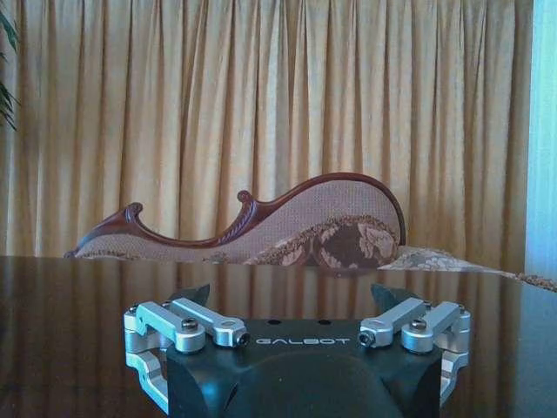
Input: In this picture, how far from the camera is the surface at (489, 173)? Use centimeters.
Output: 227.7 centimeters.
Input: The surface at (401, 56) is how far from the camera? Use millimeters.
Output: 2257 millimeters.
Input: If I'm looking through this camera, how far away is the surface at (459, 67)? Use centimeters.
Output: 224.6 centimeters.
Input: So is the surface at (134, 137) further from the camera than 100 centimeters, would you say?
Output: Yes.
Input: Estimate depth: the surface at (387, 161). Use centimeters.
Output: 227.5 centimeters.
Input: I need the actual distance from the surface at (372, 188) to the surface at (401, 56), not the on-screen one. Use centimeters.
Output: 112.9 centimeters.
